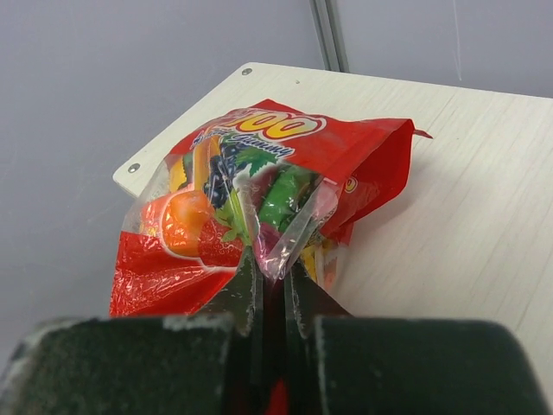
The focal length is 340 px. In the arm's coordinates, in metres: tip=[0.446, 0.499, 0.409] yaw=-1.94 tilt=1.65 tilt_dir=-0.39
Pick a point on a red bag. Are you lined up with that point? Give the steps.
Red bag: pixel (268, 175)
Spot straight below the gripper: (276, 255)
Offset right in the image ~ 0.008 m (measured in the arm's xy plane; from this camera angle, the point appears left of the landing spot)
Offset up in the image ~ 0.013 m
Image right, in the arm's axes = (cos(yaw), sin(yaw)) = (cos(-1.94), sin(-1.94)) = (-0.361, -0.933)
Image up, in the arm's axes = (-sin(yaw), cos(yaw)) = (0.933, -0.361)
Move = offset right * image right + offset up * image up = 0.008 * (-0.361, -0.933) + 0.013 * (0.933, -0.361) = (0.009, -0.012) m
New position = tip + move = (0.446, 0.499) + (0.009, -0.012) = (0.455, 0.487) m
Distance to move = sqrt(0.009**2 + (-0.012)**2) = 0.015 m
Lined up (within 0.02 m)? 0.015 < 0.02, so yes
